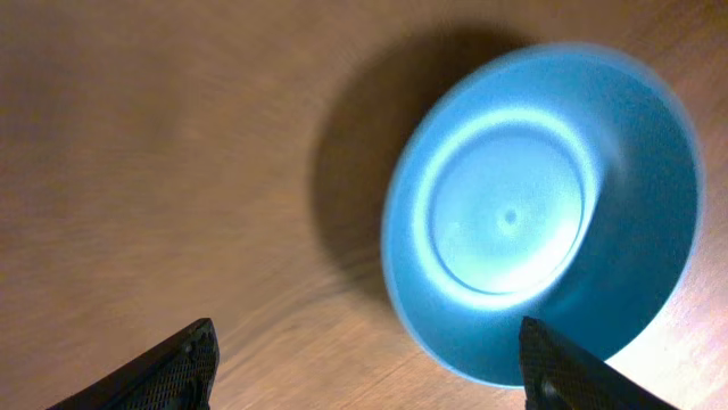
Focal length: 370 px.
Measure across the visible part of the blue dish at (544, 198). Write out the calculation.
Physical size ≈ 19.6 cm
Edges: (383, 260), (699, 162)
Size in pixels = √((699 − 383)² + (260 − 162)²) = 331 px
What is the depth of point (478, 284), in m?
0.259
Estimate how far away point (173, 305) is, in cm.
23.3
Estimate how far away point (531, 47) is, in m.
0.239
